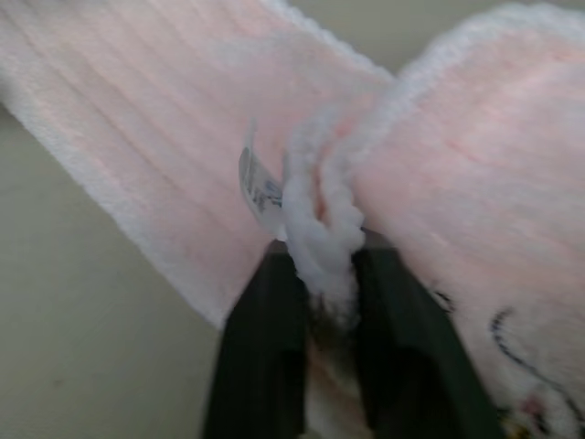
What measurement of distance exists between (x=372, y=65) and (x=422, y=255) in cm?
7.8

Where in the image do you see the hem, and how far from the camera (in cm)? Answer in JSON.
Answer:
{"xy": [320, 248], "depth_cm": 6.9}

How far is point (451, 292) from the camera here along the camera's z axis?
80 millimetres

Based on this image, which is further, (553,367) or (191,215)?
(191,215)

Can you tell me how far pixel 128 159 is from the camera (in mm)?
122

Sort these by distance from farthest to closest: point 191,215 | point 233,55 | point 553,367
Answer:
point 233,55 → point 191,215 → point 553,367

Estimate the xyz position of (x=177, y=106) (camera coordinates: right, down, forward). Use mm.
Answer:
(-41, -41, 134)

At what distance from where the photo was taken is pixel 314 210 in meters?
0.076

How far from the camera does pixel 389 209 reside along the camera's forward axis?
0.290 ft

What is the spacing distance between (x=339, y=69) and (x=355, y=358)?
4.17 inches

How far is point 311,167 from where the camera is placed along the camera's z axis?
9.1 centimetres

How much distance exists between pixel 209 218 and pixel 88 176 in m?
0.049

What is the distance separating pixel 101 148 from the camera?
12.5cm

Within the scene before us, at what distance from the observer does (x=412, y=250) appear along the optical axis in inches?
3.33

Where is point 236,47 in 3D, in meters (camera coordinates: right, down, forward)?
(-0.022, -0.071, 0.149)

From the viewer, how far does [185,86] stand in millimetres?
139

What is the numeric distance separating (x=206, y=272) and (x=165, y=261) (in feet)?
0.045

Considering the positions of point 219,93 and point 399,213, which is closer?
point 399,213
